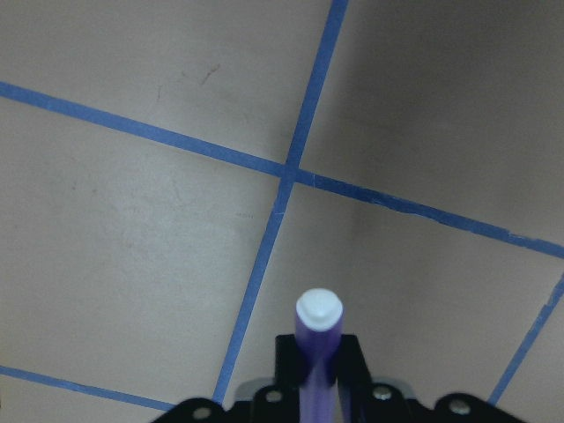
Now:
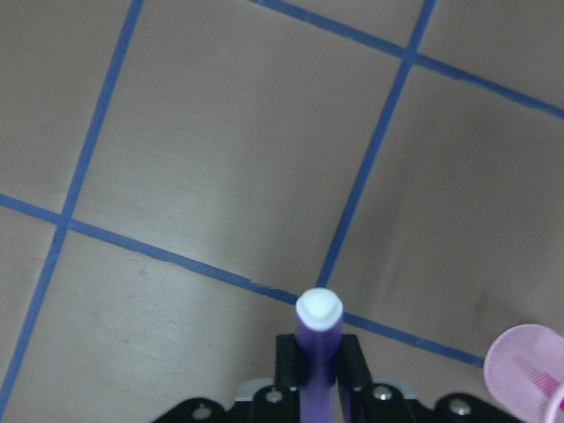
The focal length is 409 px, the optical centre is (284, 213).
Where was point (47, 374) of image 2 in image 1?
[271, 337]
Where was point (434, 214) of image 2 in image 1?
out of view
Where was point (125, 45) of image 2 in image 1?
out of view
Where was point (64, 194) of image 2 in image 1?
[289, 139]
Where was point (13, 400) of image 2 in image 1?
[236, 362]
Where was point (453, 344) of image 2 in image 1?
out of view
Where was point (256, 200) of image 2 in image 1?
[529, 136]
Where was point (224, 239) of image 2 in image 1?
[483, 185]
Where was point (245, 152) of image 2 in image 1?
[525, 73]
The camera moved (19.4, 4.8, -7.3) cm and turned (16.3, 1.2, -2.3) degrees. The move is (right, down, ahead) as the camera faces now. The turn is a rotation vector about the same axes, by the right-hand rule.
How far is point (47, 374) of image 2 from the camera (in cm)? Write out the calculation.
Same point in image 1: (271, 337)
Lens distortion: small
Without the rotation = (271, 337) rotated by (-16.3, -1.2, 2.3) degrees = (252, 480)
Parallax in x = 252 - 47 = 205 px
Pixels from centre = 252 - 284 = -32 px
Depth = (focal length * move right - pixels from centre * move ahead) / parallax = (409 * 19.4 - (-32) * (-7.3)) / 205 = (7934.6 - 233.6) / 205 = 7701 / 205 = 37.6 cm
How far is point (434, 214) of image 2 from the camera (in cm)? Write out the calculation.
Same point in image 1: out of view, so can't triangulate
Depth ≈ 37.5 cm
